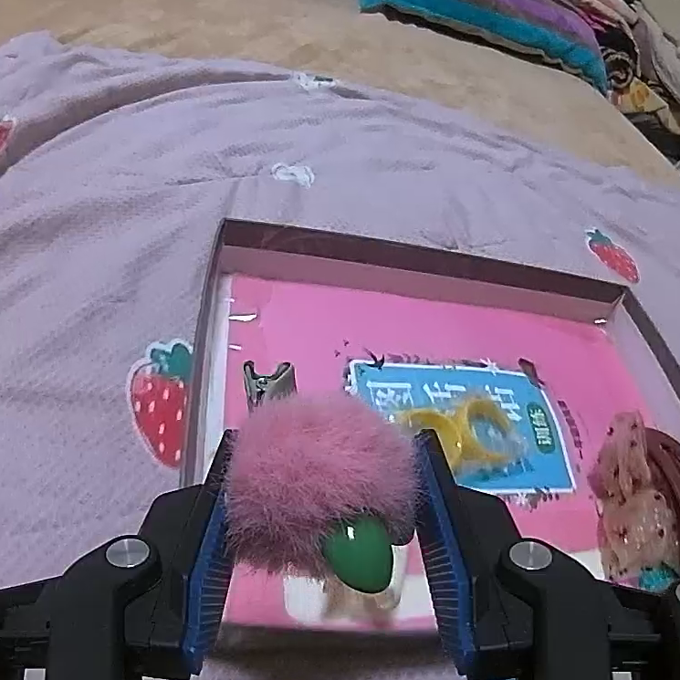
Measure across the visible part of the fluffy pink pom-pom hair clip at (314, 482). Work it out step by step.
True span ≈ 3.3 cm
Edge pixels: (230, 463), (416, 505)
Span in the image = √((416 − 230)² + (505 − 463)²) = 191 px
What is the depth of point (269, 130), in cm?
47.9
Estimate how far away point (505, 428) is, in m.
0.292
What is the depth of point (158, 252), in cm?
32.7
